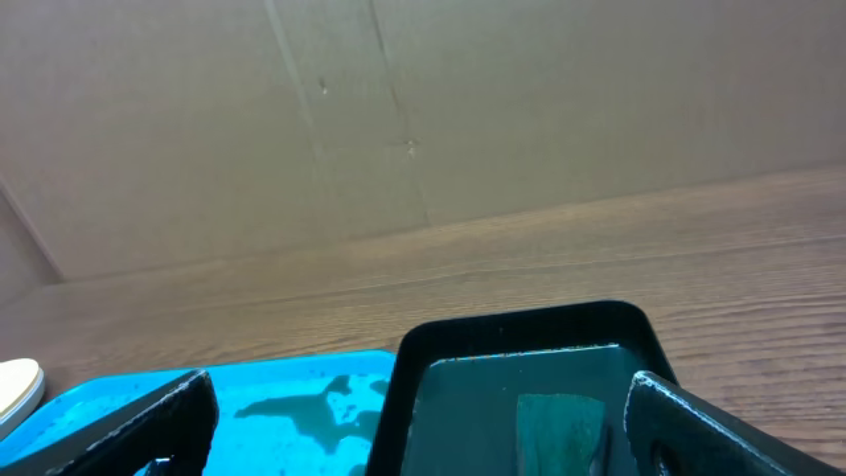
For the fingertips to be even with the light blue plate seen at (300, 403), the arm must advance 0.21 meters.
From the end effector fingertips to the dark green scouring sponge it is 0.19 meters.
The sideways and vertical offset from the gripper's axis to the light blue plate is 0.10 meters left and 0.22 meters down.
